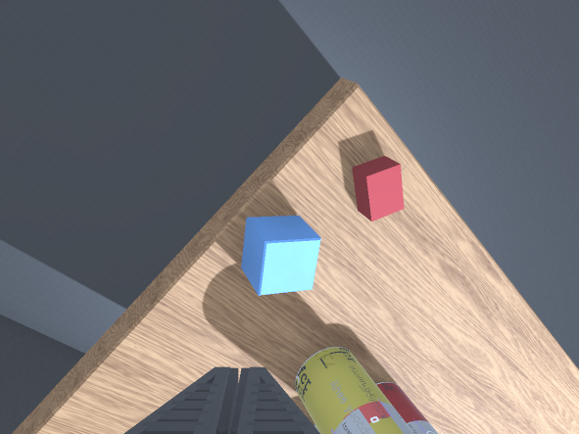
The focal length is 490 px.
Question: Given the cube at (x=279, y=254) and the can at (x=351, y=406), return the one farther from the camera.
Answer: can

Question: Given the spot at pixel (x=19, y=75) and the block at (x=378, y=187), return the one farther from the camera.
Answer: spot at pixel (x=19, y=75)

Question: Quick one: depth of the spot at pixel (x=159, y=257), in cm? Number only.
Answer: 128

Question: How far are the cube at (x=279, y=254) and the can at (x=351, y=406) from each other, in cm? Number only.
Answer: 15

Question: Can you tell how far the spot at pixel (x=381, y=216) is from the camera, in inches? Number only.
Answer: 16

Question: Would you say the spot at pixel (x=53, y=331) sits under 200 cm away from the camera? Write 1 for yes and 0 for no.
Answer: 1

